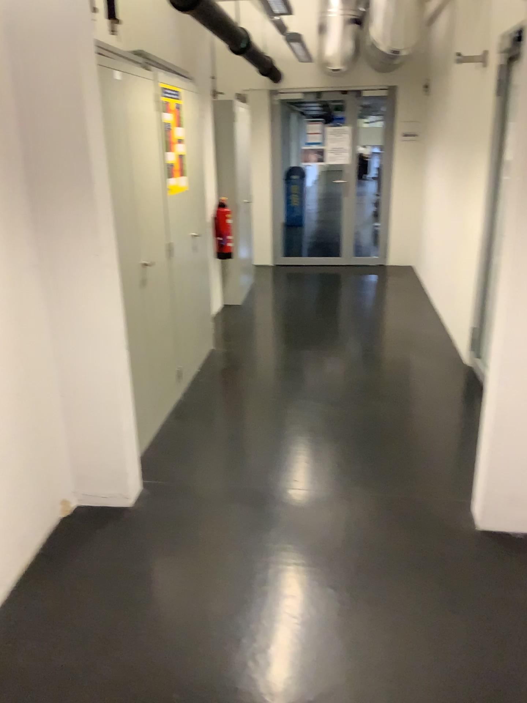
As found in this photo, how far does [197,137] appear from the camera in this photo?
13.5 feet

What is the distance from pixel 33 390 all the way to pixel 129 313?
2.29 ft

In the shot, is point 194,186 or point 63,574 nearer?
point 63,574

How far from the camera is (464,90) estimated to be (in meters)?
4.25

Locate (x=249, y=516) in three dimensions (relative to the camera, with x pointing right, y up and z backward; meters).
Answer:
(-0.06, -0.75, -2.56)

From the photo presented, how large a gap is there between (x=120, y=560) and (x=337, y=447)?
1.27 meters

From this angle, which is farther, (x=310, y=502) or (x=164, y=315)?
(x=164, y=315)

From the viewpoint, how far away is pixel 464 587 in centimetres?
213

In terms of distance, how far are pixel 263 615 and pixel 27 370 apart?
4.15 ft

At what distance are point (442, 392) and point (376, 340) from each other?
3.45 feet

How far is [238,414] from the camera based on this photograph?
11.4 feet

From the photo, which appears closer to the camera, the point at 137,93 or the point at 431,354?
the point at 137,93

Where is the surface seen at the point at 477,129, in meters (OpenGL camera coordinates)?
(1.43, 1.42, -3.87)

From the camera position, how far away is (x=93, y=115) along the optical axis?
2.14m

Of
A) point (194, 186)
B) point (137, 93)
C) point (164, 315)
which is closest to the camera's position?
point (137, 93)

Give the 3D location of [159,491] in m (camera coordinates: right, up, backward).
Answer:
(-0.48, -0.69, -2.73)

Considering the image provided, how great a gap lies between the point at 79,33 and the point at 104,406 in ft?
4.69

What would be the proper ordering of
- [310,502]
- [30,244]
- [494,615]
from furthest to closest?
[310,502] → [30,244] → [494,615]

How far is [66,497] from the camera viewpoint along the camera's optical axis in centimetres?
262

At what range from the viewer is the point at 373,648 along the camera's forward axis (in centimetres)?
189

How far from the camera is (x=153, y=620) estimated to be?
2.03 metres

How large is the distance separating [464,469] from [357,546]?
0.81 metres

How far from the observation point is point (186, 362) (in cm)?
394
